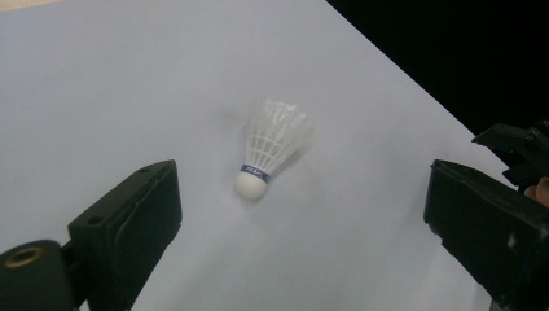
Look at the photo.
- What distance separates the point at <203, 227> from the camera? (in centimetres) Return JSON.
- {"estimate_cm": 21.4}
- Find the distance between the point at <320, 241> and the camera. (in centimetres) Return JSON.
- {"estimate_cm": 24.4}
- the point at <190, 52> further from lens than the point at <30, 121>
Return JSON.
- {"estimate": true}
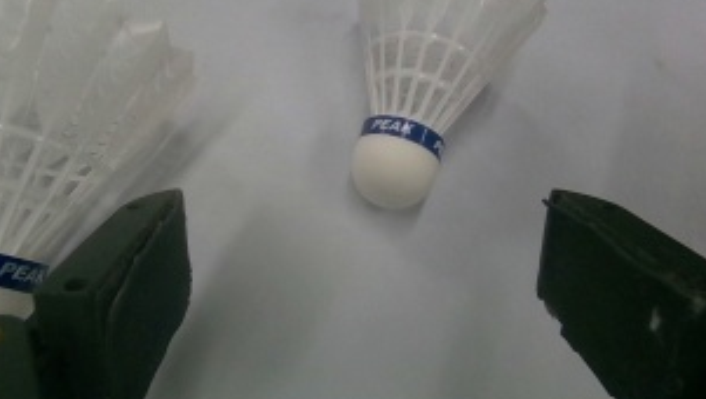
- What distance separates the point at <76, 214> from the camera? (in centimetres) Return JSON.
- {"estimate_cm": 11.2}
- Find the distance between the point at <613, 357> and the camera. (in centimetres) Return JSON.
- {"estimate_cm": 8.1}
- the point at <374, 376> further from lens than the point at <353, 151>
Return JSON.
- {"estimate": false}
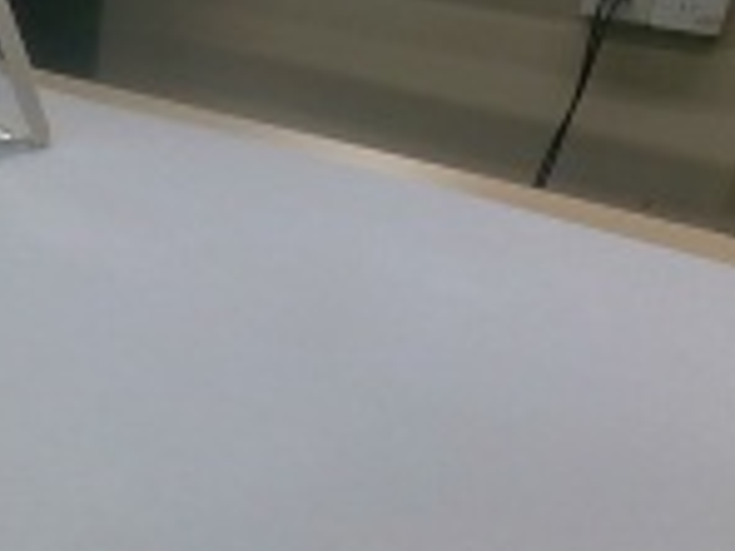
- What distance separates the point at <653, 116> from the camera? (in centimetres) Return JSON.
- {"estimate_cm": 149.7}
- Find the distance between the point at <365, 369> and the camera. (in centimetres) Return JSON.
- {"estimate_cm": 33.2}
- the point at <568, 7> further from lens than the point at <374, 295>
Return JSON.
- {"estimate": true}
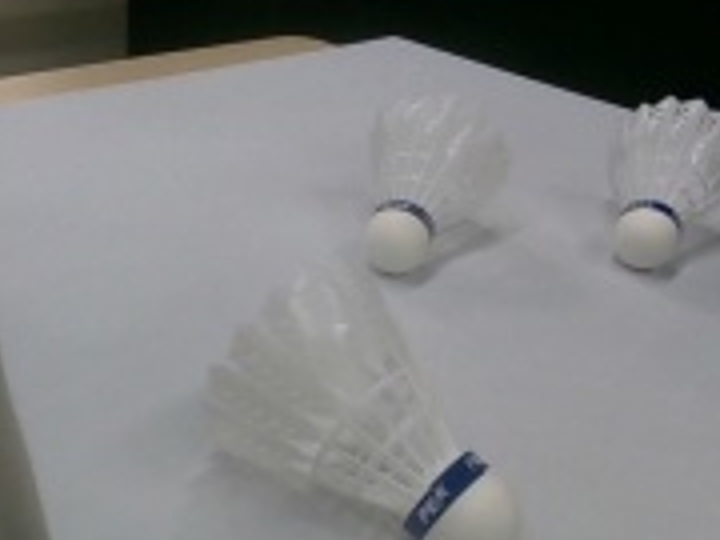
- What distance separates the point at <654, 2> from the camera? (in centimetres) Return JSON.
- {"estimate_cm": 88.2}
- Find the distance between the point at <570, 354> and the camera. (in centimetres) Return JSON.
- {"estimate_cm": 31.5}
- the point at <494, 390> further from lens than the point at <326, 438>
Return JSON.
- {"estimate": true}
